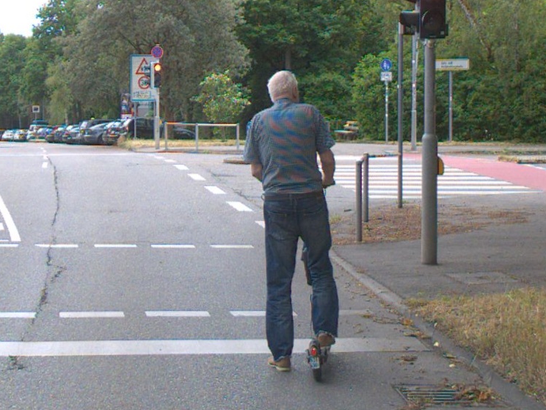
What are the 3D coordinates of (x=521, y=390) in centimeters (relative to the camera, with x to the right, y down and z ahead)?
(141, 99, 686)

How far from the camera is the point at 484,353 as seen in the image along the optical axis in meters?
7.65

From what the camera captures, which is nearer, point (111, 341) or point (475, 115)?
point (111, 341)

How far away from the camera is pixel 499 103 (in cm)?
4375

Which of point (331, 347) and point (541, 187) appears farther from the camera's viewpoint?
point (541, 187)

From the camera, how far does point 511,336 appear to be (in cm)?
733

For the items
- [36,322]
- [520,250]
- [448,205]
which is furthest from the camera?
[448,205]

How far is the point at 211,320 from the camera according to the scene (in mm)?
9266

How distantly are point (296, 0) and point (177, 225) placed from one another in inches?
1767

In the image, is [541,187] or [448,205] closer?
[448,205]

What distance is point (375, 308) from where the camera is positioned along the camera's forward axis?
9949 millimetres

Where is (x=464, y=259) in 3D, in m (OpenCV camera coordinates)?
(2.04, 0.54, 12.80)

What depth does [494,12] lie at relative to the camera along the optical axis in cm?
4340

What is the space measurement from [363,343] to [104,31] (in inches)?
1778

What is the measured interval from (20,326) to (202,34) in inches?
1703

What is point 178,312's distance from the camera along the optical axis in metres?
9.64

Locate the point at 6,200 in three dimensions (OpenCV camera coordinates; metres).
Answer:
(-4.55, -0.07, 20.14)

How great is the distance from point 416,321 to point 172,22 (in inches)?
1635

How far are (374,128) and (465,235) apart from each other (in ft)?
111

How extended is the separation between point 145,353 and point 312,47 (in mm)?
57235

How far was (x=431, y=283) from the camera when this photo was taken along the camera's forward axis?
430 inches

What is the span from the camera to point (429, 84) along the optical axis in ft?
144

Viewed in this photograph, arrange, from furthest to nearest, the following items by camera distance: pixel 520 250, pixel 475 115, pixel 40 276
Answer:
pixel 475 115 → pixel 520 250 → pixel 40 276
